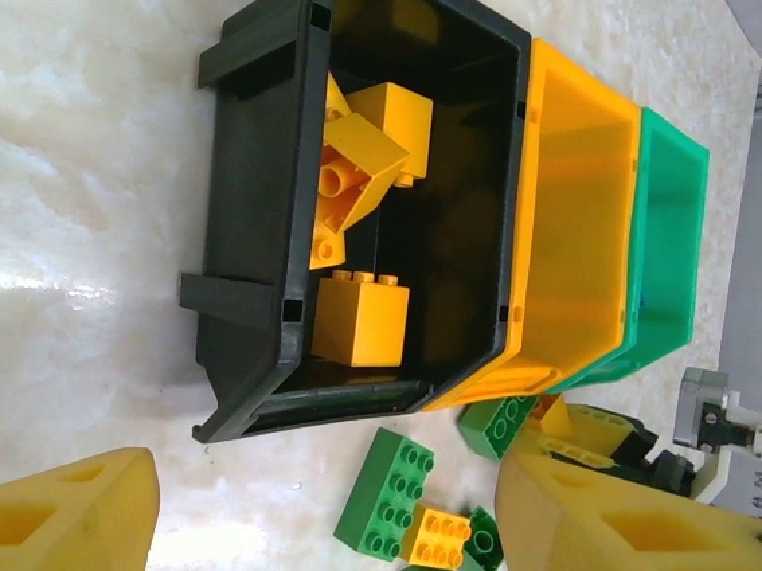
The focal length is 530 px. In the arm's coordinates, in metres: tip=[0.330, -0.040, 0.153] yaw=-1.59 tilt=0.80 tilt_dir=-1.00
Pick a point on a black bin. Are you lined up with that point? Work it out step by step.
Black bin: at (260, 214)
Where the gripper would land if lowered straight down: (90, 362)
Offset right in the picture ≈ 0.041 m
Offset up in the picture ≈ 0.055 m
Picture right, in the arm's axes = (cos(yaw), sin(yaw)) = (cos(-1.59), sin(-1.59)) = (-0.019, -1.000)
Picture up, in the arm's axes = (-sin(yaw), cos(yaw)) = (1.000, -0.019)
Move = offset right × picture right + offset up × picture up = 0.041 × (-0.019, -1.000) + 0.055 × (1.000, -0.019) = (0.054, -0.042) m
New position = tip + move = (0.330, -0.040) + (0.054, -0.042) = (0.384, -0.082) m
Length of the move = √(0.054² + (-0.042)²) = 0.068 m
Lined up (within 0.02 m)? 0.068 ≥ 0.02, so no
